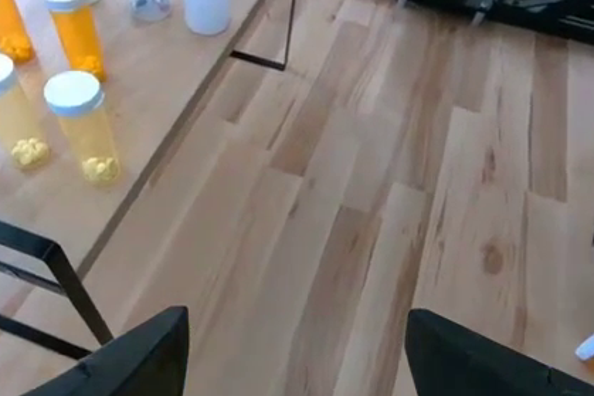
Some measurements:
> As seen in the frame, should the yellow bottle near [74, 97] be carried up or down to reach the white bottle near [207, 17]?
up
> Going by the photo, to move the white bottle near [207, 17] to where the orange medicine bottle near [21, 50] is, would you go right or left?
left
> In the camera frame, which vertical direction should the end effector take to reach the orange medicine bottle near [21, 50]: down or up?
up
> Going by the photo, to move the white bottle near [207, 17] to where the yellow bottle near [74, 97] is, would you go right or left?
left
